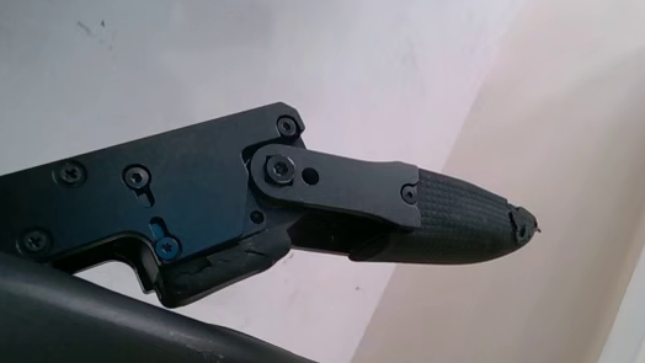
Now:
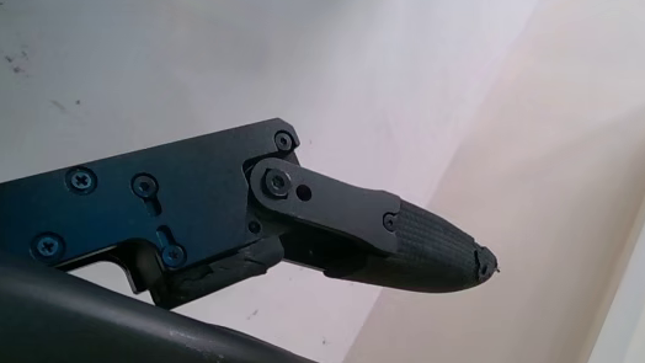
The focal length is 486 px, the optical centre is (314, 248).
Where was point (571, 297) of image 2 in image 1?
[602, 236]
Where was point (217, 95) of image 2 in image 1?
[243, 21]
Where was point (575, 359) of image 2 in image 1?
[607, 300]
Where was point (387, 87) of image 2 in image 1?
[411, 19]
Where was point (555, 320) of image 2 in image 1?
[586, 261]
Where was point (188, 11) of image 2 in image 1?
out of view
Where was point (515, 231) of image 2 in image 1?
[542, 172]
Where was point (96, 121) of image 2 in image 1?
[123, 46]
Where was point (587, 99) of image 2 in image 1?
[616, 27]
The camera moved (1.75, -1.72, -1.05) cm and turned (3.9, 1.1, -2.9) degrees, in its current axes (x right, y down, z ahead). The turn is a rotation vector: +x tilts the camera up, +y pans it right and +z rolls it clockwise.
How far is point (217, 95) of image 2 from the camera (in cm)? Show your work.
Match in image 1: (243, 21)
Lens distortion: small
Without the rotation = (243, 21) rotated by (-3.9, -1.1, 2.9) degrees = (246, 56)
Shift in y = 56 - 95 = -39 px
Pixels from centre = 56 - 248 = -192 px
Depth = (focal length * move down - pixels from centre * move ahead) / shift = (486 * (-1.72) - (-192) * (-1.05)) / (-39) = (-835.92 - 201.6) / (-39) = -1037.52 / (-39) = 26.6 cm
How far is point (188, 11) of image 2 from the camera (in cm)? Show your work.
Match in image 1: out of view, so can't triangulate
Depth: about 23.2 cm
